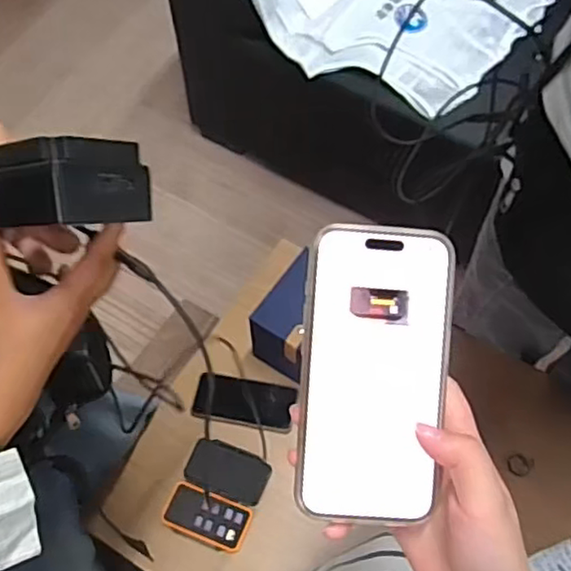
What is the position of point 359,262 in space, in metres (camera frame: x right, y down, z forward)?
(0.037, -0.009, 0.328)

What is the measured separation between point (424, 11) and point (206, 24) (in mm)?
486

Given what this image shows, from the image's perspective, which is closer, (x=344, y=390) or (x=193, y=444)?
(x=344, y=390)

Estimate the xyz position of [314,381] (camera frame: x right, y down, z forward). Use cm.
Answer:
(1.4, 5.0, 31.7)

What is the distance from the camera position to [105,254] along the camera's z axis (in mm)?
461

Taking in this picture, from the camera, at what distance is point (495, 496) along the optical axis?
0.928 feet

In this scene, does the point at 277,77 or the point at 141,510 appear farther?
the point at 277,77

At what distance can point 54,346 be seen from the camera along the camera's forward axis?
44.2cm

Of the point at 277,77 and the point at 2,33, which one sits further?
the point at 2,33

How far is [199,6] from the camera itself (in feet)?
5.120

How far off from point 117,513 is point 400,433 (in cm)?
70.6

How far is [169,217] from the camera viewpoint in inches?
69.47

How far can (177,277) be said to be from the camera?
1691 millimetres

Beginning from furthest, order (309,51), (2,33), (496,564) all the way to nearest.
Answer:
1. (2,33)
2. (309,51)
3. (496,564)

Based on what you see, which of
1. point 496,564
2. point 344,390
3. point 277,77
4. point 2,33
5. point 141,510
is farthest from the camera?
point 2,33

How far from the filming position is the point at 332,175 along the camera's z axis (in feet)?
5.509

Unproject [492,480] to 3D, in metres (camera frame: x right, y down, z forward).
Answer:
(0.095, 0.090, 0.286)

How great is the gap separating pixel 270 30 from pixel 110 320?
73.3 cm

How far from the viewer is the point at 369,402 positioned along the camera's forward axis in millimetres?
320

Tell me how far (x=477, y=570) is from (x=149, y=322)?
4.605 feet

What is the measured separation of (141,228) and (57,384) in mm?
1129

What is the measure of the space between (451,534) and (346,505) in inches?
2.07

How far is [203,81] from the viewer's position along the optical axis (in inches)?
67.31
